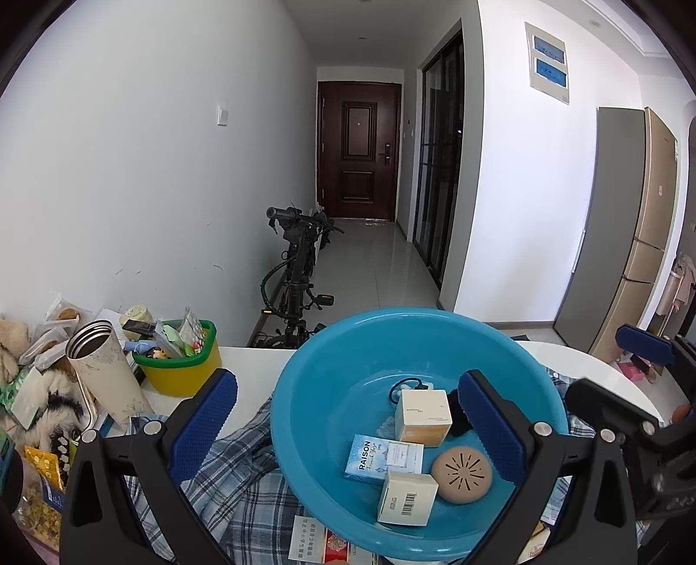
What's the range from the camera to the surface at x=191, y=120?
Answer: 72.3 cm
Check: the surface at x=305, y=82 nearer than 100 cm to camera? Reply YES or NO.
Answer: NO
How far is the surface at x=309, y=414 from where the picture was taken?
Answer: 27.8 cm
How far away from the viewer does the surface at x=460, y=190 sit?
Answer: 151.3 cm
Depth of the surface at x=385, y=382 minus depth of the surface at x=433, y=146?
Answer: -198.6 cm
